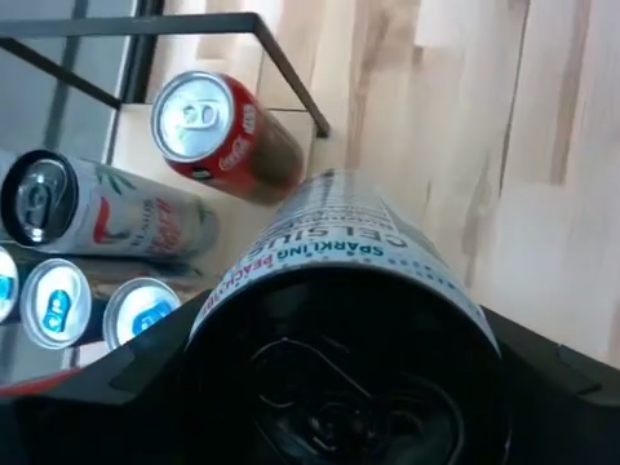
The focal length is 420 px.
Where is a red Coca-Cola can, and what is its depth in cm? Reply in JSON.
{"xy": [227, 146], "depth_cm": 23.2}
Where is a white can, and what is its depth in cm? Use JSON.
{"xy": [82, 208], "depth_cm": 21.8}
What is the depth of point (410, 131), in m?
0.363
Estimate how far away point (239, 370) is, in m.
0.076
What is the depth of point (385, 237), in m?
0.083
